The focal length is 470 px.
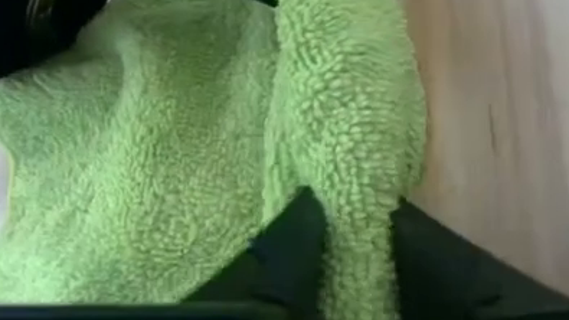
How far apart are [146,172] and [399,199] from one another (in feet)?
0.278

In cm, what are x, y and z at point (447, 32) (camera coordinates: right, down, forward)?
(4.5, -3.6, 12.6)

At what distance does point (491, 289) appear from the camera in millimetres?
61

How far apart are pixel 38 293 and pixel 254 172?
3.06 inches

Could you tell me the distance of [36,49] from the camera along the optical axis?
0.566ft

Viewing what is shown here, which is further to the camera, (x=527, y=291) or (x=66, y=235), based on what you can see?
(x=66, y=235)

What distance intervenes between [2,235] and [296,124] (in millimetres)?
118

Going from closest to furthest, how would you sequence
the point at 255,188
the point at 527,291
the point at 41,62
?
the point at 527,291
the point at 255,188
the point at 41,62

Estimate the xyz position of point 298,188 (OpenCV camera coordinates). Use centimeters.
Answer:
(0.4, 0.7, 11.6)

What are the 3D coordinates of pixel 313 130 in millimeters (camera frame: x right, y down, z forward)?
(7, -7, 111)

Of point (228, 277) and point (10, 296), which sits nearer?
point (228, 277)

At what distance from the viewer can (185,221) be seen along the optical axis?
0.139 meters

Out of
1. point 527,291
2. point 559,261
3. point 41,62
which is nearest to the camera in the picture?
point 527,291

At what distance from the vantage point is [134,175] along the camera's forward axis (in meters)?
0.150

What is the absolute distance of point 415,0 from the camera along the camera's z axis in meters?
0.134

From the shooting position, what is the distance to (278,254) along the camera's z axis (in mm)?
73

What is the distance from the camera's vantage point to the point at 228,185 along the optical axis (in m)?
0.140

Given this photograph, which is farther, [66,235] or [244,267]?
[66,235]

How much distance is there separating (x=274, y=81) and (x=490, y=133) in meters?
0.064

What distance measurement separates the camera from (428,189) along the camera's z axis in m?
0.115

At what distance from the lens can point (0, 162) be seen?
18.1 centimetres

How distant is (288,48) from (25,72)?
0.113 meters
